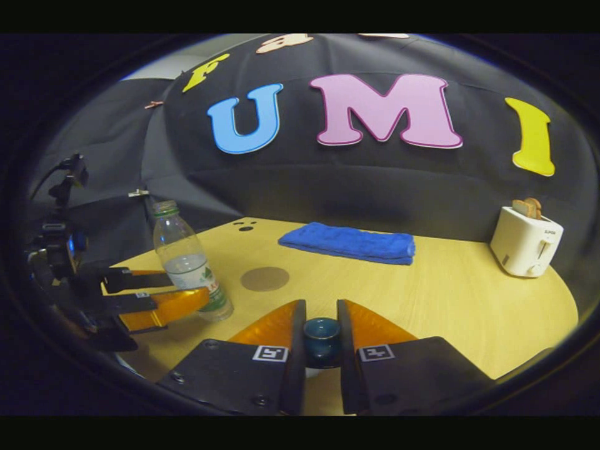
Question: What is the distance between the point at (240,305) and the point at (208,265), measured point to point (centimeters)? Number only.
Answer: 11.5

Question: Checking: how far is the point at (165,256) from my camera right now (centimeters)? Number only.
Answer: 21.4

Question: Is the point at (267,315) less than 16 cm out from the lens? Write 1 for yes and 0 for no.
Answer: 1

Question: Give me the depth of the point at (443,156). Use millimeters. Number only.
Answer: 391

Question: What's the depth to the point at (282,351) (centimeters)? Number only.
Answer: 6.8

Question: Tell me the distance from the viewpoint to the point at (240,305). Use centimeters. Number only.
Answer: 32.3

